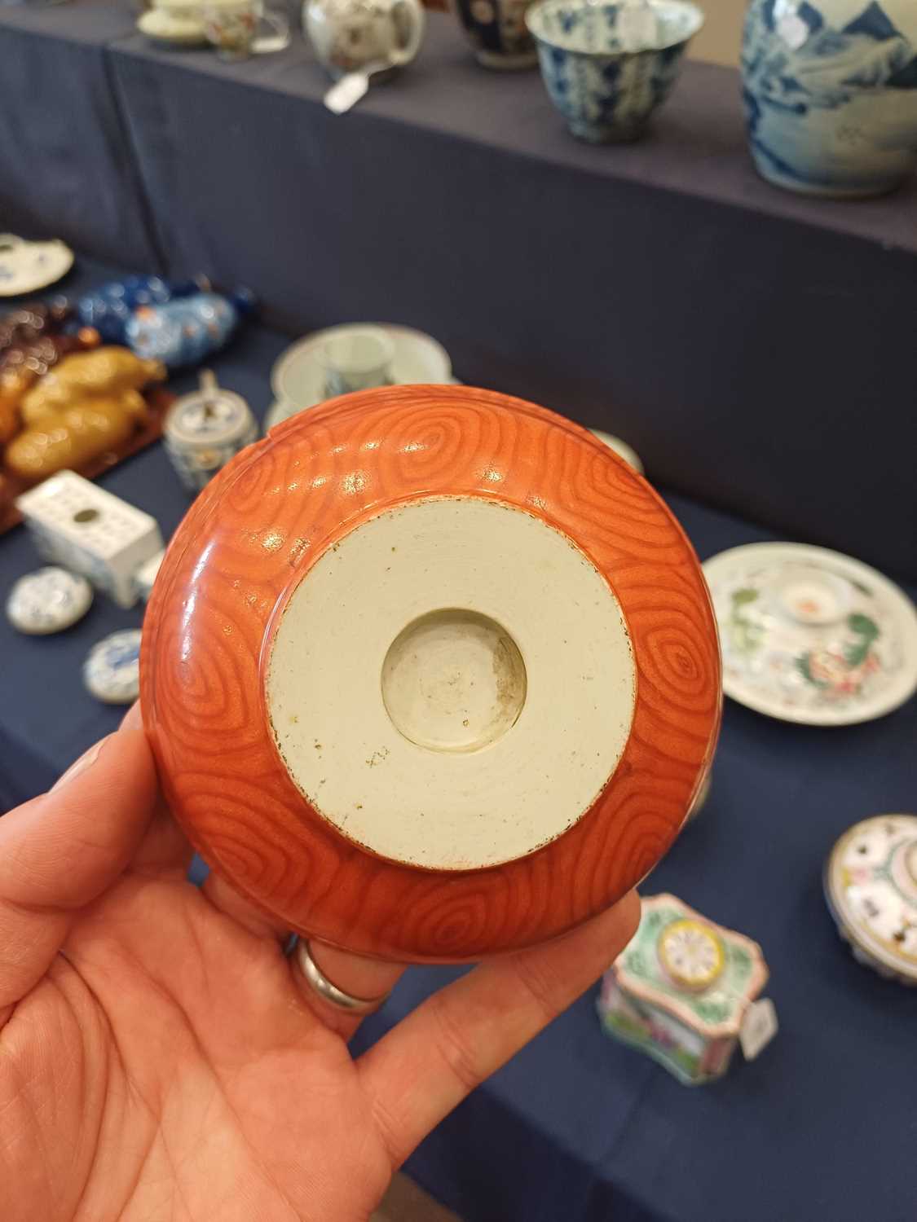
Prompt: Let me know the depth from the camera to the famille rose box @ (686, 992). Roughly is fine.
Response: 60 cm.

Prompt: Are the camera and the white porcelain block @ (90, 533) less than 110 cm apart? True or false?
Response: True.

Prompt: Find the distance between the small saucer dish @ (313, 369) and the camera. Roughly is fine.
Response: 87 cm.

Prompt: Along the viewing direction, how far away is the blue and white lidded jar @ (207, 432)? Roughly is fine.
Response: 84 cm.

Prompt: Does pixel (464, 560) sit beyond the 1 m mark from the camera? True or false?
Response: False.

